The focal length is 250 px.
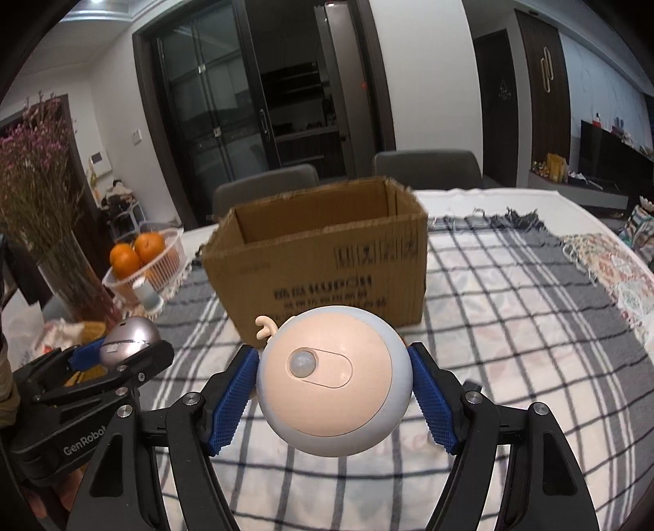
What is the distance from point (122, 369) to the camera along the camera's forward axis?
92 mm

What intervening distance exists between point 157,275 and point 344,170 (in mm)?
3160

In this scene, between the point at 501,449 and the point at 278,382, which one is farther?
the point at 501,449

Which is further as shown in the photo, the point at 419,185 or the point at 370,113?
the point at 370,113

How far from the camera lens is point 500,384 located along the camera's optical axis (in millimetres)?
215

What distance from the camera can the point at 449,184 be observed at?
2.266 ft

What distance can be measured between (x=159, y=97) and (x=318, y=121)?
2.40 m

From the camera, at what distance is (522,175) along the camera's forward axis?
205.3 cm

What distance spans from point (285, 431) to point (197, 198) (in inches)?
77.53

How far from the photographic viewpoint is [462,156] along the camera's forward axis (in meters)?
0.67

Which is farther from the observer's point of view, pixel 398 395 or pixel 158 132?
pixel 158 132

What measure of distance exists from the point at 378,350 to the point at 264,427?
0.21m

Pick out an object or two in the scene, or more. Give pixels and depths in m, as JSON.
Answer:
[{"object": "box", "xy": [323, 262], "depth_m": 0.237}, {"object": "case", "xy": [129, 337], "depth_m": 0.122}, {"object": "round doll-head toy", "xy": [333, 382], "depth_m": 0.087}]

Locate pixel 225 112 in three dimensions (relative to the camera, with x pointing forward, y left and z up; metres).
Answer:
(1.253, 0.681, 1.090)

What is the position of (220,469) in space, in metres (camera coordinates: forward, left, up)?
(0.192, 0.118, -0.200)

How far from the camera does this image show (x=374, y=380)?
0.285ft

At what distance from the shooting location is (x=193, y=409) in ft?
0.22

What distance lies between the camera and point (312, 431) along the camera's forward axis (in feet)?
0.27
